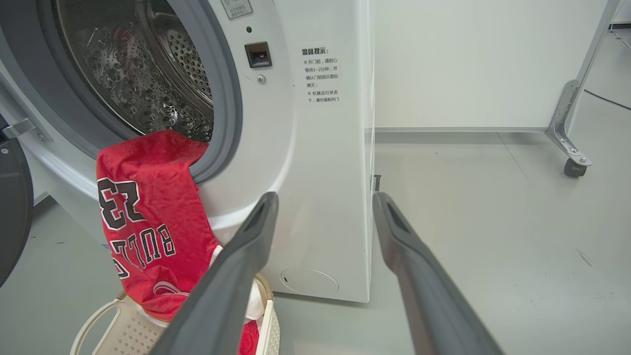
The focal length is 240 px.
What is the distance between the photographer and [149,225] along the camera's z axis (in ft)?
1.262

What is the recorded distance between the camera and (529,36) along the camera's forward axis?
61.4cm

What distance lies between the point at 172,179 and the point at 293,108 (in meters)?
0.214

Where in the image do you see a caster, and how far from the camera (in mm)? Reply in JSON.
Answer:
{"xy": [570, 165], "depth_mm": 651}

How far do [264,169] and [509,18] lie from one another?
75.7cm

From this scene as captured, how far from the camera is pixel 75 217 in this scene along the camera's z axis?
45.0 centimetres

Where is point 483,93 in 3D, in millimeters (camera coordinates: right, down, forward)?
(520, -254, 730)

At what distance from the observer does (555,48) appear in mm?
616

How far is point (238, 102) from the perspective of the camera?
0.246 meters

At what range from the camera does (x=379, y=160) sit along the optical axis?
0.828 m

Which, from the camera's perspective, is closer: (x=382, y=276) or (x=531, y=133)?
(x=382, y=276)

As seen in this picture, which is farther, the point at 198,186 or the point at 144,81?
the point at 144,81

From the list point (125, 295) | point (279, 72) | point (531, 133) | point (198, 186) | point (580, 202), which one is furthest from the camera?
point (531, 133)

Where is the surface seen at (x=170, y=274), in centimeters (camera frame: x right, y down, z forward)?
(-24.4, 16.8, 41.0)

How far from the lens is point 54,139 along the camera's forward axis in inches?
13.56

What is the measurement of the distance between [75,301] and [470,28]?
1.204 meters

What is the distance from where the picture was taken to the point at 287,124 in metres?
0.245
